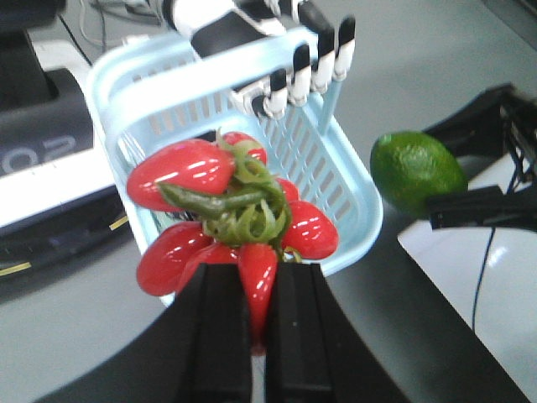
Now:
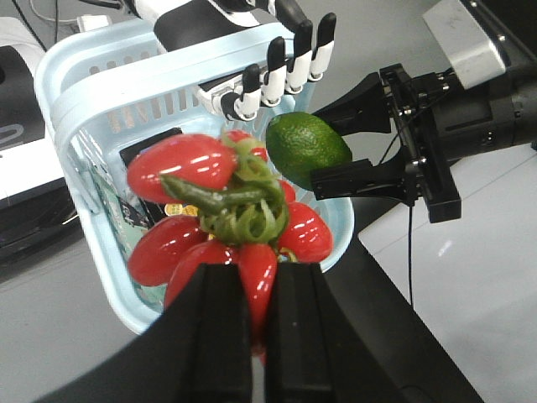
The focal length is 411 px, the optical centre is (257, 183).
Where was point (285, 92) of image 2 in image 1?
[311, 91]
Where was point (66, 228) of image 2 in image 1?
[115, 234]
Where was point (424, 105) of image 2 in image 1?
moved
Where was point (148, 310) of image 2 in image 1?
hidden
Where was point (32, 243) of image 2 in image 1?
[83, 246]
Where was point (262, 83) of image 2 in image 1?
[288, 83]
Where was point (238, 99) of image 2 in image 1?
[266, 98]
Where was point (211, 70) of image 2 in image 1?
[241, 73]
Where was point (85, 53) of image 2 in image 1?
[129, 65]
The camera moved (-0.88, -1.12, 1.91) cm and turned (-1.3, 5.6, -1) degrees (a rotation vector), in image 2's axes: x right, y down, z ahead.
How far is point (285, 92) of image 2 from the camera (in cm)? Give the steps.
In image 1: (311, 91)
Lens distortion: small
Without the rotation = (311, 91) rotated by (1.3, -5.6, 1) degrees = (272, 83)
Disparity in x = 272 - 285 = -13 px
Pixels from centre = 272 - 257 = 15 px
Depth = (focal length · move right - pixels from centre · move ahead) / disparity = (411 · (-0.88) - 15 · 1.91) / (-13) = (-361.68 - 28.65) / (-13) = -390.33 / (-13) = 30.0 cm
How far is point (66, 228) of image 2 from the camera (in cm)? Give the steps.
In image 1: (115, 234)
Lens distortion: small
Without the rotation = (115, 234) rotated by (1.3, -5.6, 1) degrees = (68, 223)
Disparity in y = 223 - 228 = -5 px, too small to triangulate
Depth by eye ≈ 93.5 cm
